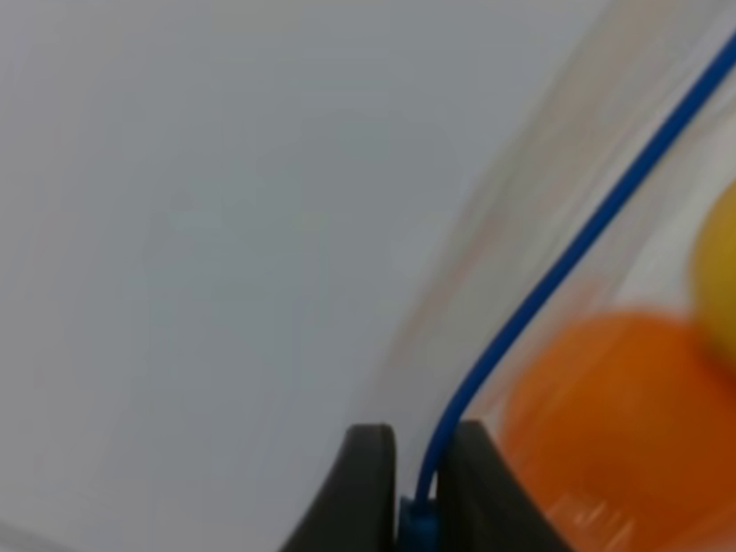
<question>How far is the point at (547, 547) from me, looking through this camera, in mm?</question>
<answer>Estimated at 88 millimetres.</answer>
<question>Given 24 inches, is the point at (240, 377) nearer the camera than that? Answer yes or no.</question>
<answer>Yes.</answer>
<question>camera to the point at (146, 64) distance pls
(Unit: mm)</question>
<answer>Estimated at 285 millimetres.</answer>
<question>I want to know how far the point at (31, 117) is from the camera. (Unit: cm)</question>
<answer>28.0 centimetres from the camera.</answer>
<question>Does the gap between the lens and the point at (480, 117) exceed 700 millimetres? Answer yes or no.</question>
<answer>No.</answer>
